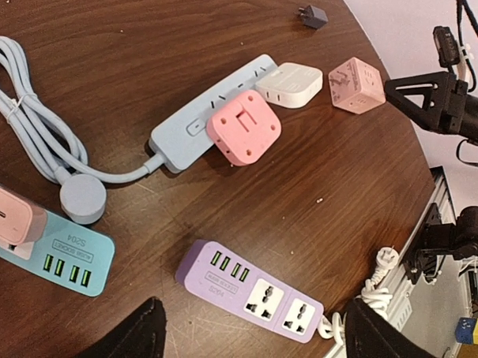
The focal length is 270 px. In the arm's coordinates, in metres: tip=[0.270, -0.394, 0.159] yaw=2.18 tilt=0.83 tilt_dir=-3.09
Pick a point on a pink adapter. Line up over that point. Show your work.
Pink adapter: pixel (244, 128)
Going straight down, the gripper lands at: (170, 271)
Error right in the image ≈ 0.048 m
Error up in the image ≈ 0.129 m
Image right, in the arm's axes = (cos(yaw), sin(yaw)) = (cos(2.18), sin(2.18)) = (-0.572, 0.820)
Image up, in the arm's axes = (-sin(yaw), cos(yaw)) = (-0.820, -0.572)
Move = error right × image right + error up × image up = 0.048 × (-0.572, 0.820) + 0.129 × (-0.820, -0.572) = (-0.133, -0.034) m
Target = tip + move = (0.270, -0.394) + (-0.133, -0.034) = (0.137, -0.428) m
Distance to move = √((-0.133)² + (-0.034)²) = 0.137 m
Lined up to begin with (within 0.02 m)? 0.137 ≥ 0.02, so no
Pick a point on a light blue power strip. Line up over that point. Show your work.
Light blue power strip: pixel (73, 255)
Going straight down, the gripper lands at: (170, 271)
Error right in the image ≈ -0.084 m
Error up in the image ≈ 0.011 m
Image right, in the arm's axes = (cos(yaw), sin(yaw)) = (cos(2.18), sin(2.18)) = (-0.572, 0.820)
Image up, in the arm's axes = (-sin(yaw), cos(yaw)) = (-0.820, -0.572)
Move = error right × image right + error up × image up = -0.084 × (-0.572, 0.820) + 0.011 × (-0.820, -0.572) = (0.039, -0.075) m
Target = tip + move = (0.270, -0.394) + (0.039, -0.075) = (0.309, -0.469) m
Distance to move = √(0.039² + (-0.075)²) = 0.085 m
Lined up to begin with (within 0.02 m)? 0.085 ≥ 0.02, so no
